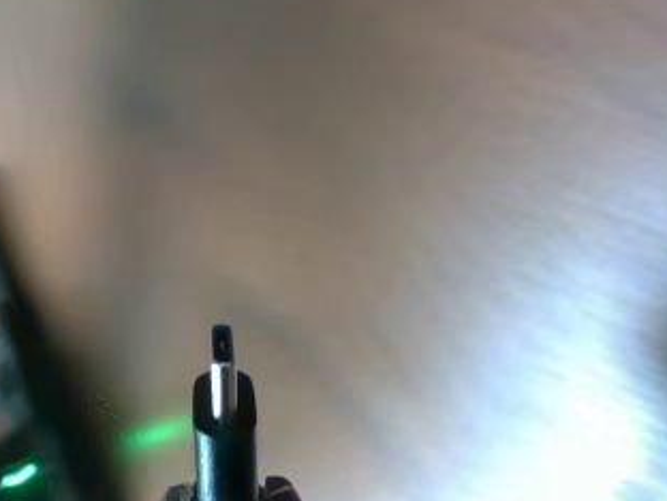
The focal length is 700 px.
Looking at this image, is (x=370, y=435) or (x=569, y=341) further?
(x=370, y=435)

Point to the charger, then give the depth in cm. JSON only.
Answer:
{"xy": [216, 427], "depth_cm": 7.8}

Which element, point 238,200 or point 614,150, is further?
point 238,200

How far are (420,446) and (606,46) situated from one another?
8.2 cm

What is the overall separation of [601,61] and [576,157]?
0.044 feet

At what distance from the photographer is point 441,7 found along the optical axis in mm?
123

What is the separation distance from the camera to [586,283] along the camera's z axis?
0.11 metres

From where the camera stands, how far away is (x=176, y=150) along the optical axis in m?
0.21

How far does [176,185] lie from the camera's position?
0.21 meters

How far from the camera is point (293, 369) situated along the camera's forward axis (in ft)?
0.58

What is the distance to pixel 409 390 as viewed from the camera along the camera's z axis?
0.14 metres

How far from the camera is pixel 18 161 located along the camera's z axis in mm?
352

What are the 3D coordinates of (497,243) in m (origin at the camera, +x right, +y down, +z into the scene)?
(0.026, -0.001, 0.122)

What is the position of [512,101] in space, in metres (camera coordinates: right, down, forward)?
(0.027, -0.023, 0.115)

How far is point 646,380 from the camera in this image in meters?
0.11

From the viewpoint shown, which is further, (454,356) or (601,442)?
(454,356)

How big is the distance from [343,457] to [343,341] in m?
0.03
